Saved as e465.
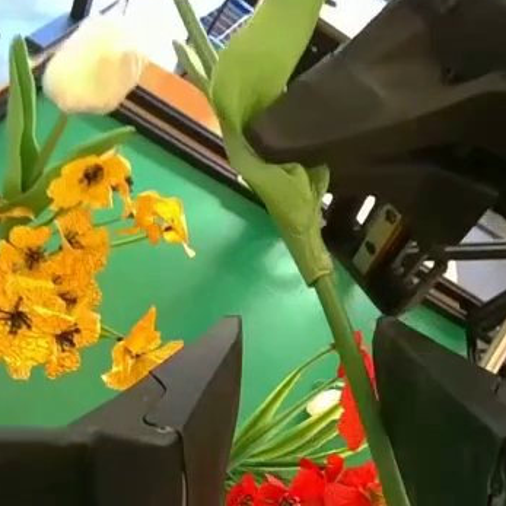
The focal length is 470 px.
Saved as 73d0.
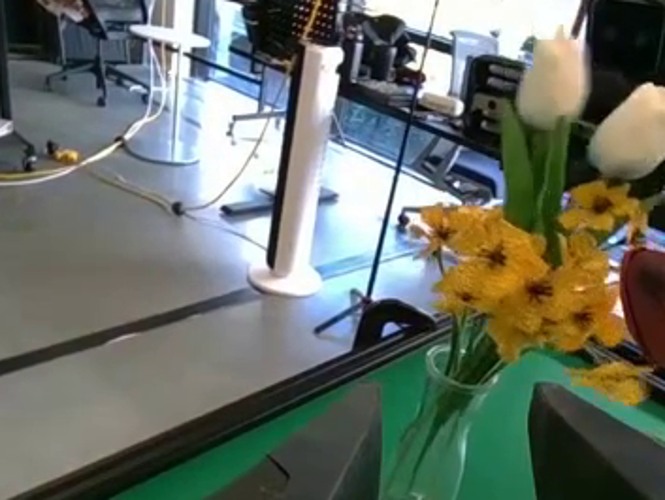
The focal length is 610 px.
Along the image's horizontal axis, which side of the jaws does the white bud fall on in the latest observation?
Right.
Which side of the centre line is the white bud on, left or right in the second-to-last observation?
Left.
